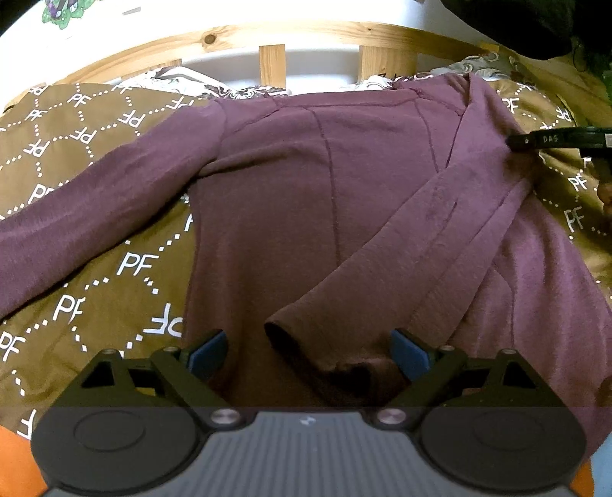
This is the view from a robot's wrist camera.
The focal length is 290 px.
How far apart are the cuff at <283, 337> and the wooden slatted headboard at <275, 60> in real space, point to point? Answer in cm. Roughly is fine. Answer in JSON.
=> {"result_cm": 47}
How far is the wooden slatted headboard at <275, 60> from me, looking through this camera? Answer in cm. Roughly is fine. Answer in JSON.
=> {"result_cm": 40}
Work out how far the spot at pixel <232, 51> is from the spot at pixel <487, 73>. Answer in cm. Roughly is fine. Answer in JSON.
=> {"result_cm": 44}
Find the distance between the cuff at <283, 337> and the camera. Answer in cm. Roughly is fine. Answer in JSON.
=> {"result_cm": 15}
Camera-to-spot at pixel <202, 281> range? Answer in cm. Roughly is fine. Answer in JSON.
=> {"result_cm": 18}
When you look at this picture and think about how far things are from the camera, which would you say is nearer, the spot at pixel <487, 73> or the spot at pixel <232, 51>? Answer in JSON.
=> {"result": "spot at pixel <487, 73>"}
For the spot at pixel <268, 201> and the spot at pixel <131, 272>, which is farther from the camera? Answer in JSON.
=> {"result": "spot at pixel <268, 201>"}
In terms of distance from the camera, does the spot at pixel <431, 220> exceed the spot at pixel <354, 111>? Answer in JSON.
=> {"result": false}
